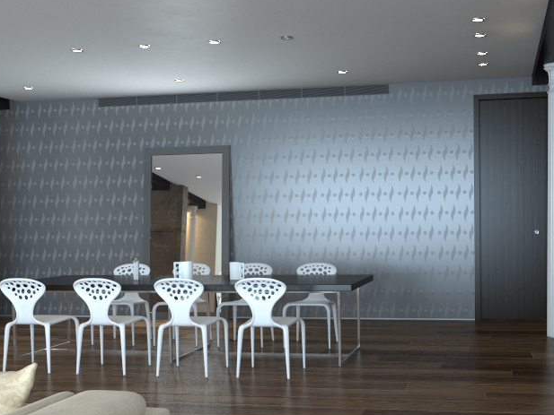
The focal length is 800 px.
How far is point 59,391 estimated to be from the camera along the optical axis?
6.24 metres

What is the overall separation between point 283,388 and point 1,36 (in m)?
4.14

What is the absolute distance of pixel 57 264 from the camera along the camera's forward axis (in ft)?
37.2

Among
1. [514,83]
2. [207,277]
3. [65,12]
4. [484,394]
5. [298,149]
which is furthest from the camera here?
[298,149]

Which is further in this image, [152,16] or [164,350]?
[164,350]

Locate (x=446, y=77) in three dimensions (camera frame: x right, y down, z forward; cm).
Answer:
(206, -158, 964)

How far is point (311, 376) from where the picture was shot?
6479mm

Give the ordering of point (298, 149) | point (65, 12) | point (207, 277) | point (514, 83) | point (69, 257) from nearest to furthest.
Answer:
1. point (65, 12)
2. point (207, 277)
3. point (514, 83)
4. point (298, 149)
5. point (69, 257)

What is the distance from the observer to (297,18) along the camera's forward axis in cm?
683

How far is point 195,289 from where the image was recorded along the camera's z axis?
7.17 m

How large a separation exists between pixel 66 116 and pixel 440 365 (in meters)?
6.75

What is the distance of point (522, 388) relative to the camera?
5777 millimetres

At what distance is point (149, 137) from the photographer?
1097 cm

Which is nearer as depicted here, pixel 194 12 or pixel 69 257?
pixel 194 12

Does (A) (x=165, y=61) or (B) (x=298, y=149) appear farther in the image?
(B) (x=298, y=149)

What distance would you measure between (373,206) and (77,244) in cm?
416

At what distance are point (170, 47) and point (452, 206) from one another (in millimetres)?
4025

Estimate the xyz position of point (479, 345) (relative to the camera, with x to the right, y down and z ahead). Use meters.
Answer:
(2.03, 1.39, 7.80)

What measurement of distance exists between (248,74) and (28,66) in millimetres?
2395

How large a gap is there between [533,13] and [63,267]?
7344mm

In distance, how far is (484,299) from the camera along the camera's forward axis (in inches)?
386

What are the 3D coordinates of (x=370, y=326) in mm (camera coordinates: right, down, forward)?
(1114, 1427, 9405)

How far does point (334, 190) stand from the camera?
10.3m
